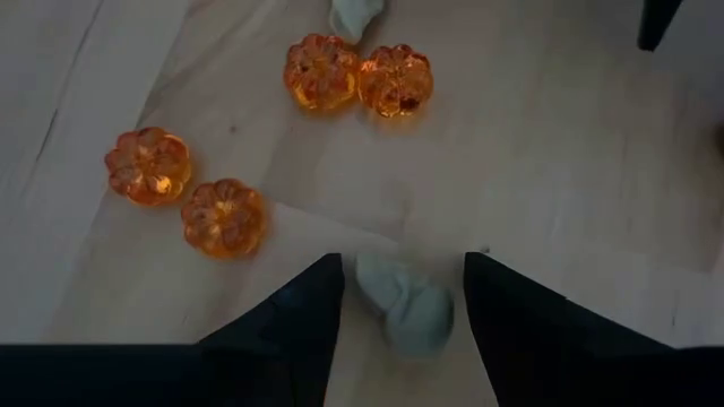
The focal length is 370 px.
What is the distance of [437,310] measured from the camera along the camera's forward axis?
10.1 centimetres

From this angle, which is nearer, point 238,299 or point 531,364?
point 531,364

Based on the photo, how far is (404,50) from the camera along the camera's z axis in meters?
0.11

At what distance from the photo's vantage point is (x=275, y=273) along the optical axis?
0.351 feet

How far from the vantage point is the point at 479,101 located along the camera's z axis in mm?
115

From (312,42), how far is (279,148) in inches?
1.27

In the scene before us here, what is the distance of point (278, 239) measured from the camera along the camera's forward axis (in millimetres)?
109

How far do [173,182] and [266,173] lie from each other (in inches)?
1.02

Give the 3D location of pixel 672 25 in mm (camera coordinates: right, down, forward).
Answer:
(99, -58, 119)

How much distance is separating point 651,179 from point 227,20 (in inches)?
5.57

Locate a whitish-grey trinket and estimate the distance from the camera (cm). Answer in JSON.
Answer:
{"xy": [404, 302], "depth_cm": 10.0}

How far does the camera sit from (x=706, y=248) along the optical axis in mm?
108

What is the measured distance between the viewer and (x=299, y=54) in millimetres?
106

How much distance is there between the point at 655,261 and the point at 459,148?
6.6 centimetres

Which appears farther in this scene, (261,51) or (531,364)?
(261,51)

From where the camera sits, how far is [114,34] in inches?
4.65

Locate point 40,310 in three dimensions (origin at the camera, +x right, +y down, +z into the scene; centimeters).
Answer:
(-9.4, 3.1, 10.6)
